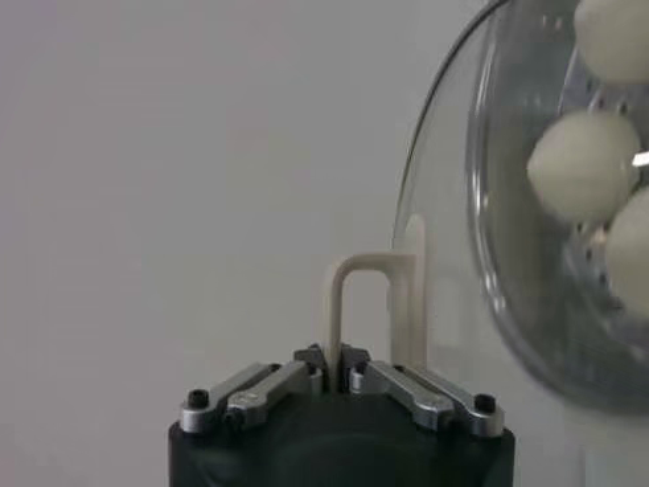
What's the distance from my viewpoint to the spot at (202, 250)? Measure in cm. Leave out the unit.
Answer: 52.7
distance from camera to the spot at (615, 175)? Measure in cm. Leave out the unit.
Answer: 26.4
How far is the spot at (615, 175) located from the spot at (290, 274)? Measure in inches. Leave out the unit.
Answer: 13.9
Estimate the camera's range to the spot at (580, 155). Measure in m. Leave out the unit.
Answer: 0.275
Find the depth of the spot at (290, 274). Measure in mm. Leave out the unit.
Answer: 532
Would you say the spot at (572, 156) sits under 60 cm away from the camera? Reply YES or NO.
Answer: YES.
